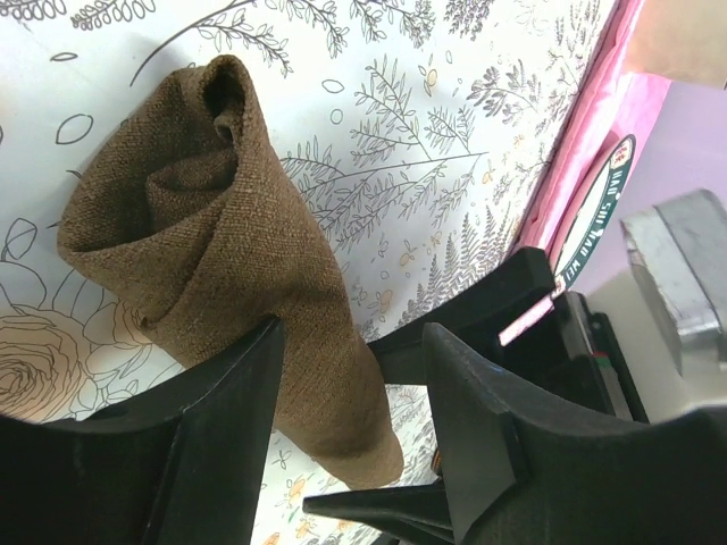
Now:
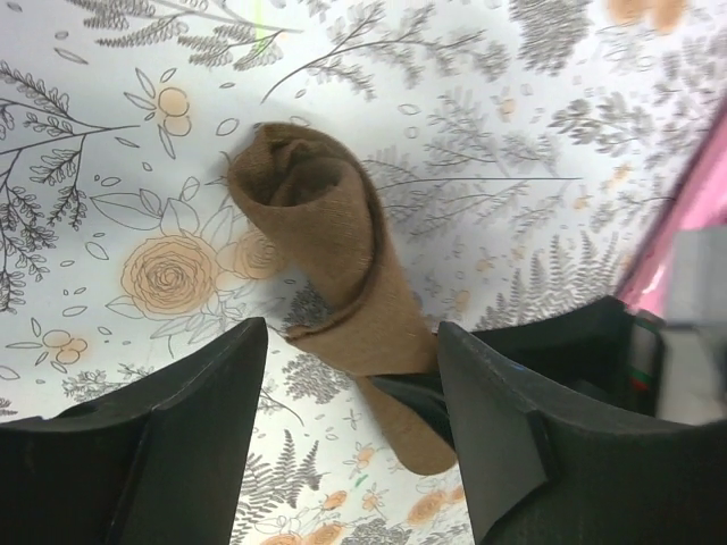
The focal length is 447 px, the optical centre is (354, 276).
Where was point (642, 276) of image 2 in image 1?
[528, 239]
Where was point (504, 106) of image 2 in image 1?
[429, 77]
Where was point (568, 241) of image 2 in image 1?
[475, 217]
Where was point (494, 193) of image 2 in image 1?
[417, 179]
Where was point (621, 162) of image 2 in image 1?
[519, 132]
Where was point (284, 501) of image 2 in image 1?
out of view
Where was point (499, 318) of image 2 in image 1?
[418, 308]
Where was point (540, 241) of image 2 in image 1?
[453, 222]
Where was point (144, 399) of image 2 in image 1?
on the gripper
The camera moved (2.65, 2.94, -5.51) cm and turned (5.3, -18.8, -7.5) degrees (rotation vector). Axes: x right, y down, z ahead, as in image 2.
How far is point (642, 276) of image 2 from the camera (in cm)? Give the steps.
Same point in image 1: (528, 239)
Lens distortion: small
Corrected for the turn = (528, 239) rotated by (-5.3, 18.8, 7.5) degrees = (731, 316)
Disparity in x = 731 - 642 = 89 px
Pixels from centre = 731 - 354 = 377 px
Depth = (focal length × move right - pixels from centre × move ahead) / disparity = (447 × 2.65 - 377 × (-5.51)) / 89 = (1184.55 - (-2077.27)) / 89 = 3261.82 / 89 = 36.6 cm
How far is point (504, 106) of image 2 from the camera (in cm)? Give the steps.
Same point in image 1: (429, 77)
Lens distortion: small
Corrected for the turn = (429, 77) rotated by (-5.3, 18.8, 7.5) degrees = (615, 126)
Disparity in x = 615 - 504 = 111 px
Pixels from centre = 615 - 354 = 261 px
Depth = (focal length × move right - pixels from centre × move ahead) / disparity = (447 × 2.65 - 261 × (-5.51)) / 111 = (1184.55 - (-1438.11)) / 111 = 2622.66 / 111 = 23.6 cm
